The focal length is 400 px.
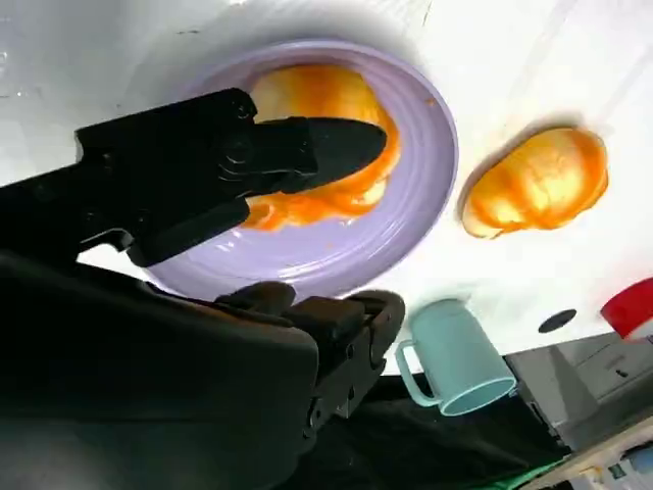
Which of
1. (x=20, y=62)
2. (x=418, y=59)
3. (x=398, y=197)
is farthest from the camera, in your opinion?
(x=398, y=197)

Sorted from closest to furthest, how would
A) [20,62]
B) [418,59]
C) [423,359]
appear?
[20,62]
[418,59]
[423,359]

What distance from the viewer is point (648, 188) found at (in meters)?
0.366

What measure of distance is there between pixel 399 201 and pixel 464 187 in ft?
0.193

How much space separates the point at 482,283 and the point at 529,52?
24.0 cm

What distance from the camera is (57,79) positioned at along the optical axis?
171 millimetres

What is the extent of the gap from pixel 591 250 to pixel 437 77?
1.039 feet

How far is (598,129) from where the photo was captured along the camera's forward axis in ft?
0.951

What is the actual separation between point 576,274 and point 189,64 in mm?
462

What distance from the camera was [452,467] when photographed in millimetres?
817

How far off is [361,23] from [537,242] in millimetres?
284

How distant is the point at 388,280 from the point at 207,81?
0.239 meters

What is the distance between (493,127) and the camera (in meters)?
0.261

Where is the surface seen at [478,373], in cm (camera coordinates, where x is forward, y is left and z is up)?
(35.9, -13.6, -11.2)

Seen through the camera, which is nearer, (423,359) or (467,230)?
(467,230)

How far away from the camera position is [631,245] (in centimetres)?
44.5

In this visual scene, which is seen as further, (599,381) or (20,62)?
(599,381)

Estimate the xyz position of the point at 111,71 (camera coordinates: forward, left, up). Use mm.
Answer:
(174, 95, 78)

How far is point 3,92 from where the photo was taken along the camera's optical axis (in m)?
0.169

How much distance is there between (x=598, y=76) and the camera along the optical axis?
25.4 cm

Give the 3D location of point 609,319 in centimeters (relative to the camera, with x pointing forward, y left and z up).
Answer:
(56.5, -40.3, -10.0)

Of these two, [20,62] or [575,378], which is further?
[575,378]

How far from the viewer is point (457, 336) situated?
387 mm
